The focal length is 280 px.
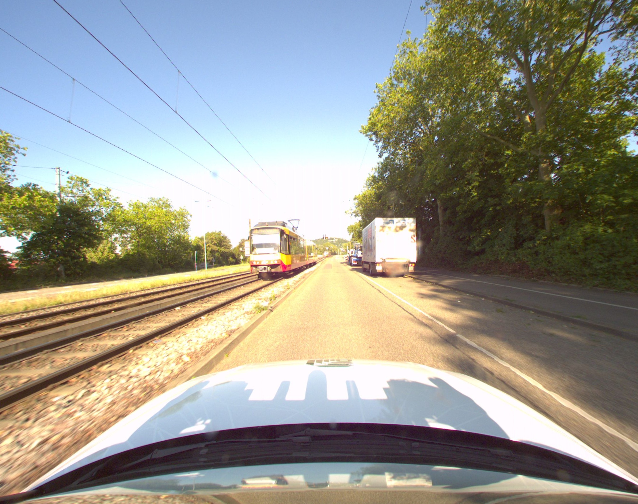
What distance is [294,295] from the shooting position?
35.3ft

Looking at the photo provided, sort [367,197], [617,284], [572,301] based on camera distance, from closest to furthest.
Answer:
1. [572,301]
2. [617,284]
3. [367,197]

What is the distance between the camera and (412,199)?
31002mm

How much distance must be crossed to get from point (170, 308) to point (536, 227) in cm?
1517

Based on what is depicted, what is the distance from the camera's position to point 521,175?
1274 cm

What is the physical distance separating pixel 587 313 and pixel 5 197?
3352 cm

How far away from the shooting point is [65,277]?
2919cm

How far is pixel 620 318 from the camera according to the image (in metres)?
5.57

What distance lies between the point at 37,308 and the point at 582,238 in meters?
18.8

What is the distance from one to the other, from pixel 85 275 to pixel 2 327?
31193mm

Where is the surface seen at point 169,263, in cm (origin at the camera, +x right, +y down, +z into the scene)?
(-2846, 218, 5400)

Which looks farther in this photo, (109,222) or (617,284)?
(109,222)

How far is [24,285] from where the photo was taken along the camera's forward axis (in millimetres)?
24651

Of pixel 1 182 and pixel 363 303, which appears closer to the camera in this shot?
pixel 363 303

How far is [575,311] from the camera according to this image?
252 inches

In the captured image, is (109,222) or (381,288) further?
(109,222)

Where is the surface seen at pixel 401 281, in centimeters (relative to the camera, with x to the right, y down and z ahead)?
(457, 162, 1523)

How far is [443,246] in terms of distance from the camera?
2176 centimetres

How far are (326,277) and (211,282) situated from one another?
7509mm

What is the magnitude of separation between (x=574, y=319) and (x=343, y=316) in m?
5.04

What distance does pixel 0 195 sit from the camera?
2035cm

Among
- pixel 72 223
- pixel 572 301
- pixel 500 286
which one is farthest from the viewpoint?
pixel 72 223

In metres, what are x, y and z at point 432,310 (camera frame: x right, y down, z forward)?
(3.05, 1.55, 7.42)
